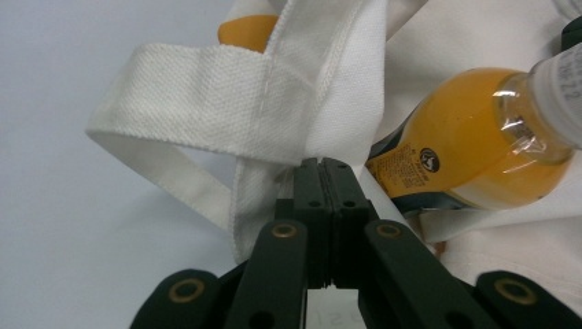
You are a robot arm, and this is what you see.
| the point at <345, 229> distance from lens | 81 mm |
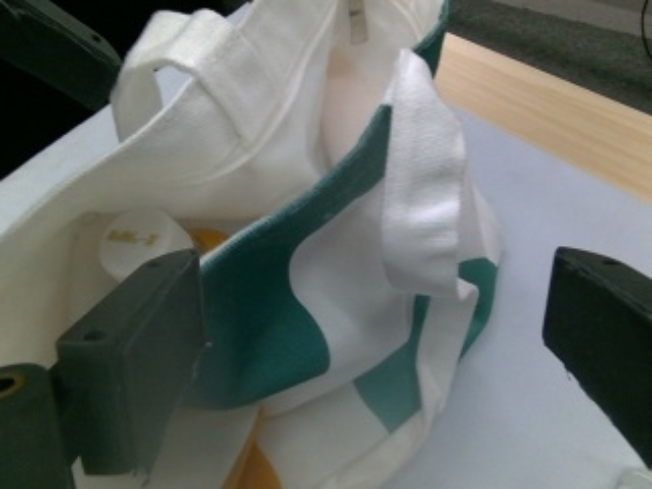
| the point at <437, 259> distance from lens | 134 mm |
